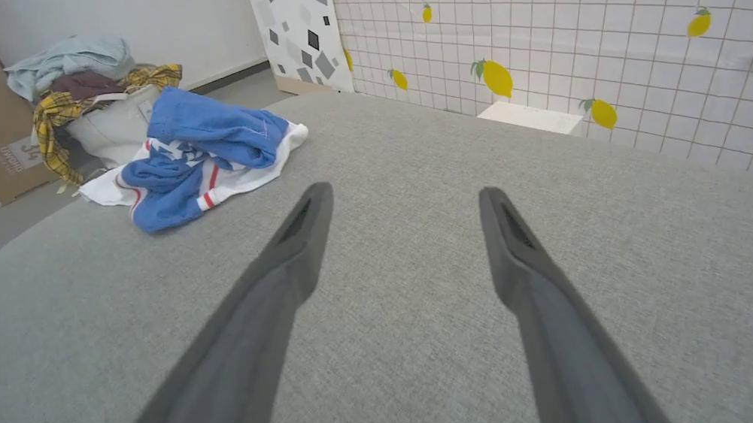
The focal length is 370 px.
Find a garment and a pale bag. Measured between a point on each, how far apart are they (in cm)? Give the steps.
Garment: at (98, 53), depth: about 116.1 cm
Pale bag: at (107, 130), depth: about 122.0 cm
Offset in the image plane: about 24.2 cm
Depth offset = 122.0 - 116.1 = 5.9 cm
Distance = sqrt(offset in the image plane^2 + depth offset^2) = sqrt(24.2^2 + 5.9^2) = 24.9 cm
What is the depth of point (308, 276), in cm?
8.9
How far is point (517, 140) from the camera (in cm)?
36.8
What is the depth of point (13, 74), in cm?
111.2
